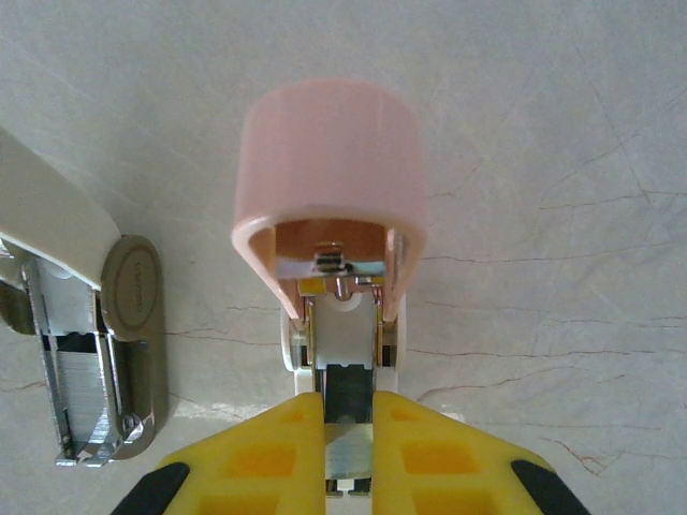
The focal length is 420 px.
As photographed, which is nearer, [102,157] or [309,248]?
[309,248]

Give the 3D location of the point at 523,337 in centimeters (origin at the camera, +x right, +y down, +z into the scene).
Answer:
(5.1, 2.2, 11.5)

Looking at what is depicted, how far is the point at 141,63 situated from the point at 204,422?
0.327 ft

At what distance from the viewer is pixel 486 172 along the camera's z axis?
0.350 feet

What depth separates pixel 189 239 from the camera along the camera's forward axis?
113 mm

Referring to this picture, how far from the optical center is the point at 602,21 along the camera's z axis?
0.099 m

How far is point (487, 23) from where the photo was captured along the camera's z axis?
0.327 feet

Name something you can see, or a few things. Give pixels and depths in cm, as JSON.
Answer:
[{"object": "stapler", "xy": [331, 150], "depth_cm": 4.0}]

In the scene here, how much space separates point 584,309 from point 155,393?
0.391ft

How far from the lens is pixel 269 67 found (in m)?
0.104

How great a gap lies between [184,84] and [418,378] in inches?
3.92

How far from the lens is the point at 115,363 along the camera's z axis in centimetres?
10.3

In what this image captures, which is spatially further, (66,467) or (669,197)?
(66,467)

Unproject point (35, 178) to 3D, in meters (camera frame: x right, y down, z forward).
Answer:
(-0.051, -0.014, 0.070)

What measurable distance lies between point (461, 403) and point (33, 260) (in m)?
0.114

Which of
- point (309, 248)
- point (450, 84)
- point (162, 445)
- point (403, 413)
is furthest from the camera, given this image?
point (162, 445)

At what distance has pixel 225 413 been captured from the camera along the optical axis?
123 millimetres

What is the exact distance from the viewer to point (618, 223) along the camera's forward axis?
0.355 ft
